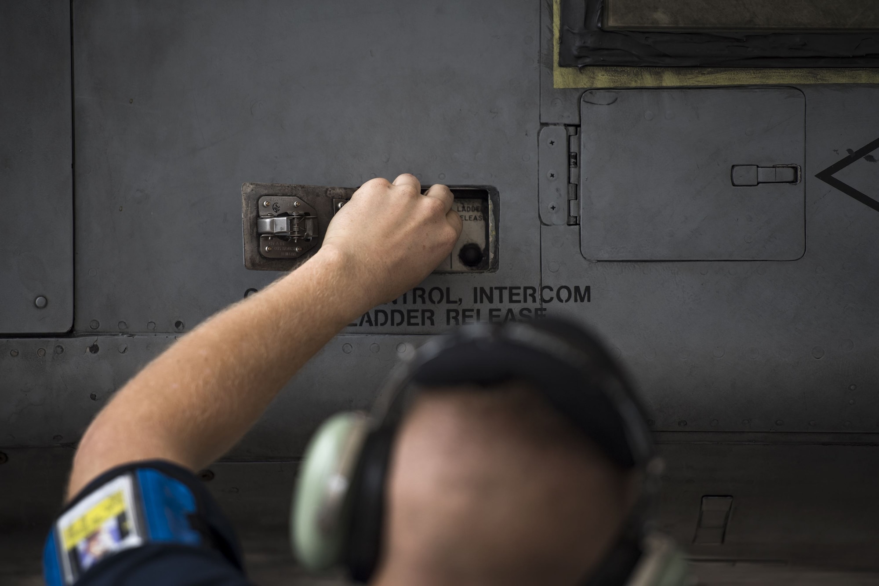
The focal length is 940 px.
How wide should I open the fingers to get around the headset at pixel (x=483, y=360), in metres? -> 0.204 metres
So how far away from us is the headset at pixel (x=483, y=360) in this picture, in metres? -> 0.524 metres
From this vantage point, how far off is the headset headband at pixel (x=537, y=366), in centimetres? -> 52.3 centimetres
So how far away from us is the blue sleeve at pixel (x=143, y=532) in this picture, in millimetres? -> 651 millimetres
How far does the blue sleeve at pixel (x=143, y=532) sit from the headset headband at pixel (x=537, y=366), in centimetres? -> 31.6 centimetres
